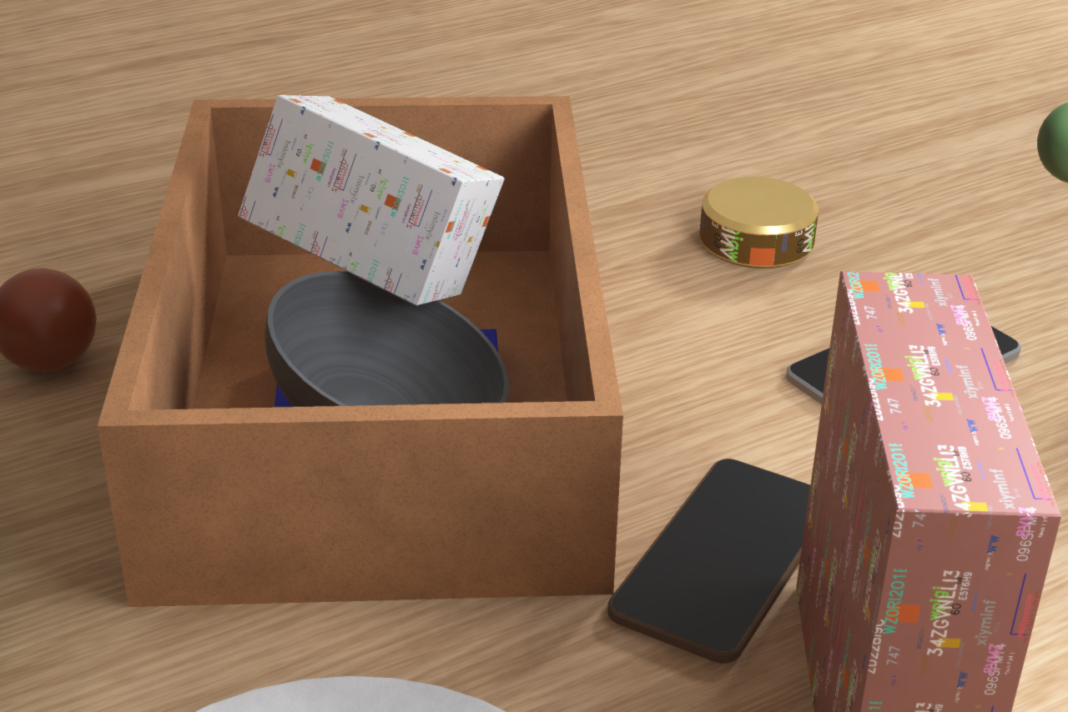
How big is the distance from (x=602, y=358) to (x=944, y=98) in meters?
0.690

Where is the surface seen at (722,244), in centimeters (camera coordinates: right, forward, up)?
(13.7, 115.0, 8.1)

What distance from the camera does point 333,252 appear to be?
0.952 meters

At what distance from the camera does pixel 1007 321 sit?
109.8 cm

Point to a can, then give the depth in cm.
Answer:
(758,222), 113.8 cm

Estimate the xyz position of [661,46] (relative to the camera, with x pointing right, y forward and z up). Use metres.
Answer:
(0.119, 1.491, 0.291)

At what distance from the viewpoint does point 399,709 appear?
77.2cm

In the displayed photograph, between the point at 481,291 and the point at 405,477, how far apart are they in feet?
1.067

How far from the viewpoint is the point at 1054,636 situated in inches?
33.06

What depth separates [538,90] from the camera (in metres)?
1.405

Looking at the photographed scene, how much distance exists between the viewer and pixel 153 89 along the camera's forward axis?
1.396 meters

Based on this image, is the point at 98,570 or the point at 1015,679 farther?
the point at 98,570

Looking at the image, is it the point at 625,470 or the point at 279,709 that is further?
the point at 625,470

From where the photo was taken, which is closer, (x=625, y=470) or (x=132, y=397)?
(x=132, y=397)

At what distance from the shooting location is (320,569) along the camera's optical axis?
0.842 m

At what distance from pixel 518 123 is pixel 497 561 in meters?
0.377

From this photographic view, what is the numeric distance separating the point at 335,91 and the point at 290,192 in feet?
1.514

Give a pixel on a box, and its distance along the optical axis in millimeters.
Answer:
[920,507], 609 millimeters

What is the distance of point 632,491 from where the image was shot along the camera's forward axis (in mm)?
937
